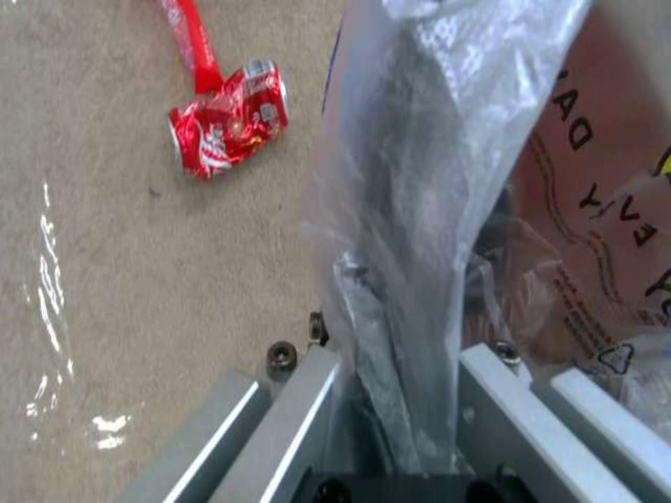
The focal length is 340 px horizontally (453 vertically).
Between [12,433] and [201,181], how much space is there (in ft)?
0.83

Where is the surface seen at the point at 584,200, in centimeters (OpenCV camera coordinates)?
(11.4, -1.6, 15.5)

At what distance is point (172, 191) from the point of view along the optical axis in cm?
37.7

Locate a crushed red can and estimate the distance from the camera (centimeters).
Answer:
[230,128], 37.9 centimeters

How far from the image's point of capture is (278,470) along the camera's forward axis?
64 mm

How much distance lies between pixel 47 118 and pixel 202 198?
0.516 feet

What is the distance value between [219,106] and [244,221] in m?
0.10

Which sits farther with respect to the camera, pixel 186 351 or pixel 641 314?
pixel 186 351

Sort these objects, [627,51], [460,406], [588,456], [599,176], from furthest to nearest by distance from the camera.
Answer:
[599,176] > [627,51] > [460,406] > [588,456]

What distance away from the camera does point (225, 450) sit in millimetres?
72

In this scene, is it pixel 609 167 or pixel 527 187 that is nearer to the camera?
pixel 609 167

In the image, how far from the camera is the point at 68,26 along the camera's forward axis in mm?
350

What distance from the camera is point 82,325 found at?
1.122 ft

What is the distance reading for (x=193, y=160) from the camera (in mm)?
357

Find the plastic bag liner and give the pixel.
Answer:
(412, 209)

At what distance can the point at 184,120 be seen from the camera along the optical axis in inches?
13.69

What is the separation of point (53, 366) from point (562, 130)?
1.442ft

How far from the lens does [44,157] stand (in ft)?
1.11

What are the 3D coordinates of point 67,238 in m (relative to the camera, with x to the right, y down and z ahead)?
(-0.272, -0.006, 0.341)
